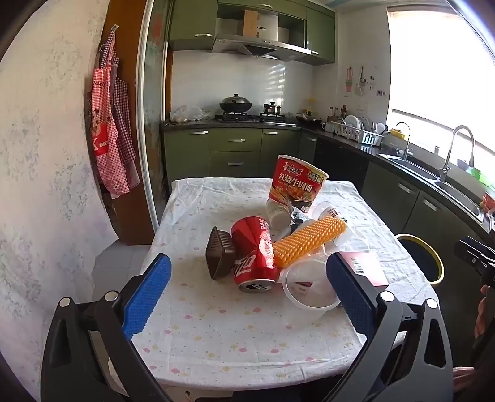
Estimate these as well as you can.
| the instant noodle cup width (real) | 0.11 m. |
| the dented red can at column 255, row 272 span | 0.12 m. |
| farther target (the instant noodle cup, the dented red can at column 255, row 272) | The instant noodle cup. |
